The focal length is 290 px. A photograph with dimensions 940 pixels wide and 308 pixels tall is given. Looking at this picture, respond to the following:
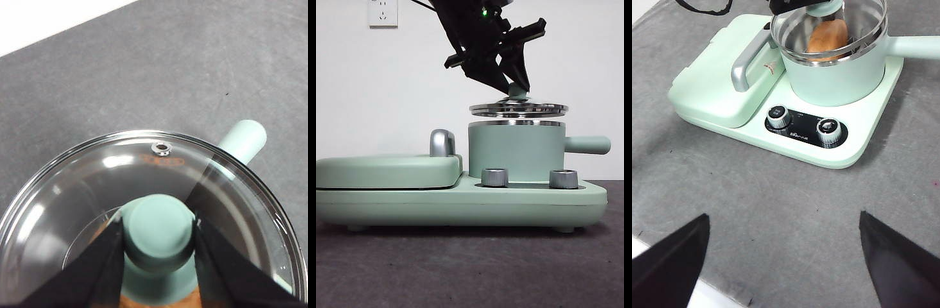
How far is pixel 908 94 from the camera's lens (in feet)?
1.620

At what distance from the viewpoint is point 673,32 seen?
80.5 centimetres

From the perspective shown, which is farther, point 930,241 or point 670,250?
point 930,241

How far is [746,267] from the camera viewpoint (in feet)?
1.284

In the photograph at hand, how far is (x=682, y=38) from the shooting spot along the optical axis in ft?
2.551

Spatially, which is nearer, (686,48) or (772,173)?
(772,173)

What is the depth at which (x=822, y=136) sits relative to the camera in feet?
1.312

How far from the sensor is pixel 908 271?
0.272 feet

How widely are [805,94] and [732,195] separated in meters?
0.196

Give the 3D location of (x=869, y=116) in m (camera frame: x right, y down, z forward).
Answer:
(0.120, -0.054, 0.419)

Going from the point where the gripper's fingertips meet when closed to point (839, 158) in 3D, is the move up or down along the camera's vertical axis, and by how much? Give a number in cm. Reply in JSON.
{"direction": "up", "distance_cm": 2.4}

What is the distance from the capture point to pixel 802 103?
46.6 cm

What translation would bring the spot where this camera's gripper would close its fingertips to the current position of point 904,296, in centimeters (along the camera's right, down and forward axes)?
(3.5, 1.3, -3.7)

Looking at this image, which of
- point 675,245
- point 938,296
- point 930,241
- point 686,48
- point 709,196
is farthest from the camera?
point 686,48

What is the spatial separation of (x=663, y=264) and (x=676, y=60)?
2.399 feet

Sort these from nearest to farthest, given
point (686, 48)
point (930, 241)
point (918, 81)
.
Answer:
point (930, 241) → point (918, 81) → point (686, 48)

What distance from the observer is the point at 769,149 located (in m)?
0.458

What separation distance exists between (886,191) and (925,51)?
0.637ft

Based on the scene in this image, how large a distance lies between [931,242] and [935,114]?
0.205m

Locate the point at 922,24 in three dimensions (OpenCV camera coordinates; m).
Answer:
(0.274, -0.259, 0.583)

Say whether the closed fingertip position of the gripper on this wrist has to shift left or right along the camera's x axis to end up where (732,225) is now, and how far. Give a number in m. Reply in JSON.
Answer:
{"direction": "left", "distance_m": 0.079}

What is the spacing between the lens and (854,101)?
44.1 centimetres

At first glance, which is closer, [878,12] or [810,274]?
[810,274]

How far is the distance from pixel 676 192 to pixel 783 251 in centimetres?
21.8

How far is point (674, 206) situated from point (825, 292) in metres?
0.275

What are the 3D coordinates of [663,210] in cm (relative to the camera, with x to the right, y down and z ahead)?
(-20.1, 9.3, 47.6)

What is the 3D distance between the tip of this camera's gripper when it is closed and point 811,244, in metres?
0.284
